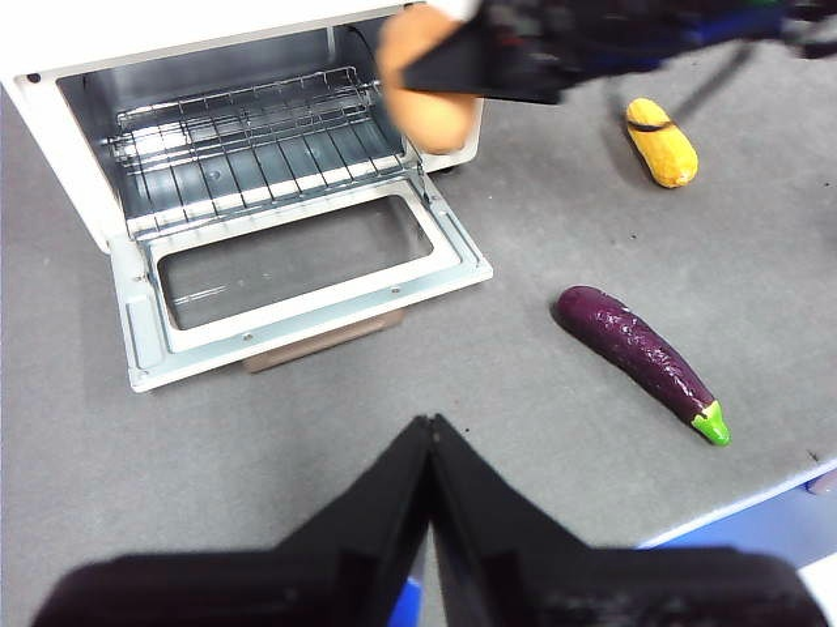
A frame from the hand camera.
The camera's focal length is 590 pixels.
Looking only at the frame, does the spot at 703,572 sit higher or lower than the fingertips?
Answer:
lower
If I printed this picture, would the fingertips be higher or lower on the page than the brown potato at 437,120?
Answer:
lower
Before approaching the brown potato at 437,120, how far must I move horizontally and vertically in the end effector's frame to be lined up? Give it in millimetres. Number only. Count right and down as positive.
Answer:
4, -55
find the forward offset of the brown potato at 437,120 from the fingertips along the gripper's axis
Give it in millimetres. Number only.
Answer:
272
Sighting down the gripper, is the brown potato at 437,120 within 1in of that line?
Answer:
no
